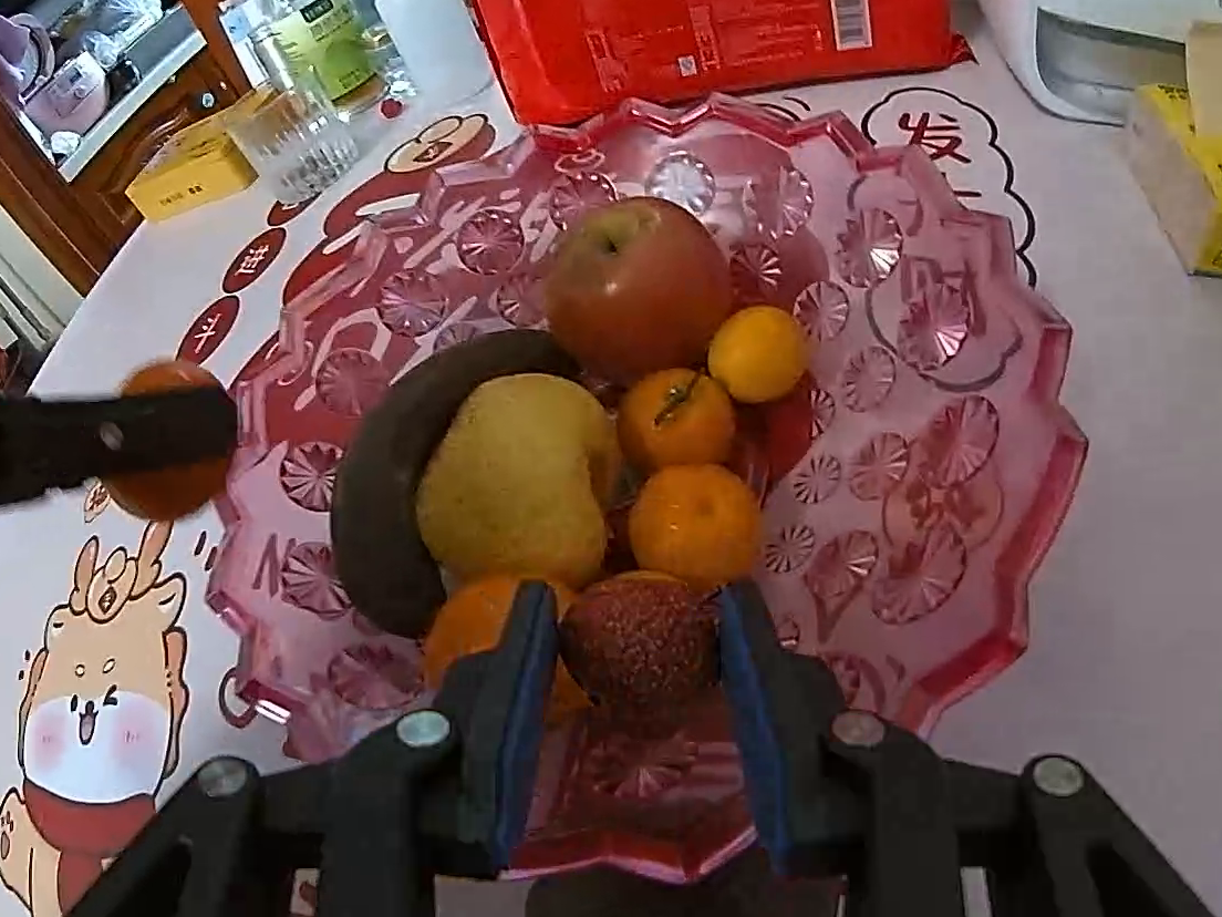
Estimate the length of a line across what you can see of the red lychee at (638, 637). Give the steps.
Real size ≈ 2.7 cm
Opposite edges: (637, 570), (640, 718)
Size in pixels = √((640 − 637)² + (718 − 570)²) = 148 px
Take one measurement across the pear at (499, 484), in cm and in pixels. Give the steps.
Real size ≈ 5.7 cm
Opposite edges: (420, 484), (616, 486)
Size in pixels = √((616 − 420)² + (486 − 484)²) = 196 px
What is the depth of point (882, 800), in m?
0.065
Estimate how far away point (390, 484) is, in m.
0.207
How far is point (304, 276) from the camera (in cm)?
38.7
